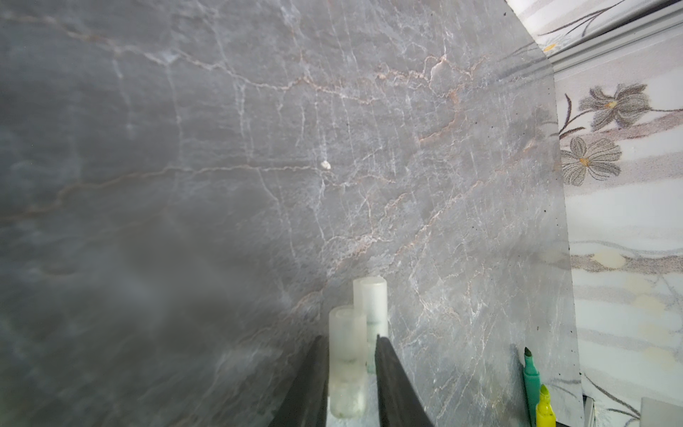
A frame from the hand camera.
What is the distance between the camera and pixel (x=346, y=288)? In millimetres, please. Approx. 110 mm.
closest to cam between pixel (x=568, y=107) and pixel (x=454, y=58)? Pixel (x=454, y=58).
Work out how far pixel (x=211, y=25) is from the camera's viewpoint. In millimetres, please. Approx. 79 mm.
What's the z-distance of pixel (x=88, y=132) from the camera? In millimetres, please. Approx. 60 mm.
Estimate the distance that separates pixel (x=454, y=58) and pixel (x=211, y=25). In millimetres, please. Approx. 185 mm.
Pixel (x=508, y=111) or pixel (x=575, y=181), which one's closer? Pixel (x=508, y=111).
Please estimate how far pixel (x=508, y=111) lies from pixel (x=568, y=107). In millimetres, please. Approx. 417 mm.
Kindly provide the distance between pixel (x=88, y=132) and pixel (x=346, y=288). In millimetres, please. Approx. 96 mm.
